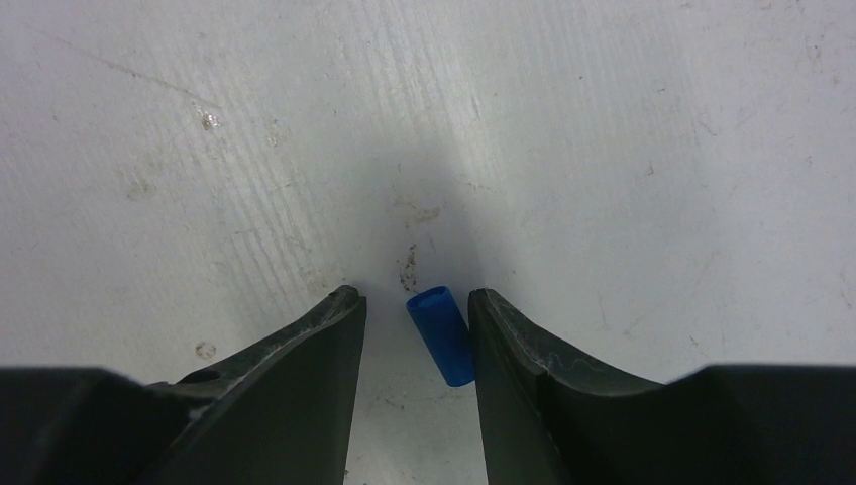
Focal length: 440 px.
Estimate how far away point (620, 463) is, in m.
0.047
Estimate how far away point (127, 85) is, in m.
0.136
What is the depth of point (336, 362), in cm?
10.1
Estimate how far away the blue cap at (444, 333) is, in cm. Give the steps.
Physical size ≈ 3.5 cm
Edge pixels: (424, 291), (469, 382)
Size in the image = √((469 − 424)² + (382 − 291)²) = 102 px
Depth = focal length × physical size / size in the image = 440 × 3.5 / 102 = 15.1 cm
